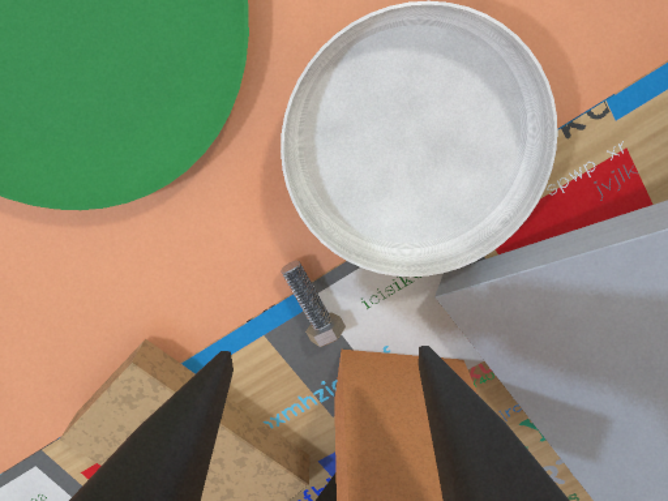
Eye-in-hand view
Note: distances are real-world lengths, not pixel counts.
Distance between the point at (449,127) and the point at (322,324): 10.2 centimetres
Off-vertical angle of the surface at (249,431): 0°
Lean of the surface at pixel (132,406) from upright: 90°
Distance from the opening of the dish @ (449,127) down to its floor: 1.8 centimetres
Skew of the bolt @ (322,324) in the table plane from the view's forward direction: 24°
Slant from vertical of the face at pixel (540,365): 60°
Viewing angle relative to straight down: 23°
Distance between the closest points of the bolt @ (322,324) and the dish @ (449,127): 2.0 centimetres
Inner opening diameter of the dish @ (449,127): 10.2 centimetres
